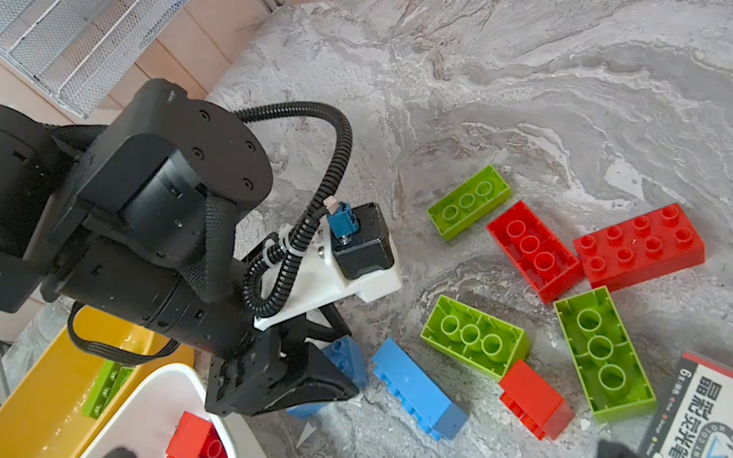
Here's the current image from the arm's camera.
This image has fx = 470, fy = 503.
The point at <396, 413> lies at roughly 33.3 centimetres from the camera.
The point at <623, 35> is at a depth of 39.7 centimetres.
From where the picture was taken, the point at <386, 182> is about 45.4 centimetres away.
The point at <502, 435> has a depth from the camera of 29.2 centimetres.
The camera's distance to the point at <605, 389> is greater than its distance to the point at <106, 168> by 6.1 centimetres.
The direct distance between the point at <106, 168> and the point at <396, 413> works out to 23.8 centimetres.
